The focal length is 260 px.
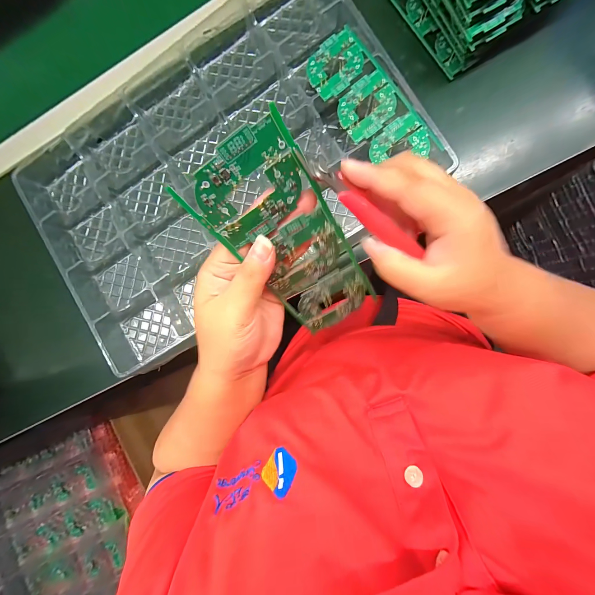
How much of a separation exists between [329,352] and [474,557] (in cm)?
19.2

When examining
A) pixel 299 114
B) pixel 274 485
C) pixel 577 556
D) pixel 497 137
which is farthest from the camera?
pixel 497 137

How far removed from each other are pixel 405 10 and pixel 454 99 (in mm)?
121

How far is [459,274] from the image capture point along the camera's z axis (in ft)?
0.53

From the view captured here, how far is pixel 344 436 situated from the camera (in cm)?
18.9

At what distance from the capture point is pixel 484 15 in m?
0.24

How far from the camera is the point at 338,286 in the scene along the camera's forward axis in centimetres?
21.5

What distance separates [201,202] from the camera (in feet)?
0.47

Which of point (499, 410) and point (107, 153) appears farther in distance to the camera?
point (107, 153)

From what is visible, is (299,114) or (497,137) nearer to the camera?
(299,114)

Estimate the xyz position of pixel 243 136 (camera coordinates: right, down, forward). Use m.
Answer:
(-0.027, -0.080, 0.128)

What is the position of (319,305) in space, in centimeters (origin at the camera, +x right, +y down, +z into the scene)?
(1.9, 0.7, 22.7)

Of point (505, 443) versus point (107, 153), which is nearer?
point (505, 443)

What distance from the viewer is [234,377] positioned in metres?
0.20

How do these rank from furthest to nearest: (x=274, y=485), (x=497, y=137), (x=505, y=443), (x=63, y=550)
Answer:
(x=63, y=550), (x=497, y=137), (x=274, y=485), (x=505, y=443)

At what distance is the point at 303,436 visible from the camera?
0.636 ft

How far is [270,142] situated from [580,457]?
23.3 cm

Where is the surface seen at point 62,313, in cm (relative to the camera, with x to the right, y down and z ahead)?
(-38.7, 2.6, 42.7)

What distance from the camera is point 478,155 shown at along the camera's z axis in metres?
0.43

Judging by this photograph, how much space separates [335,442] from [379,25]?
1.474 ft

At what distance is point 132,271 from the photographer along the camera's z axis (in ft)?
1.15

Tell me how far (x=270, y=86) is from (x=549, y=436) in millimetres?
425

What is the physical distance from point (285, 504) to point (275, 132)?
0.22 metres
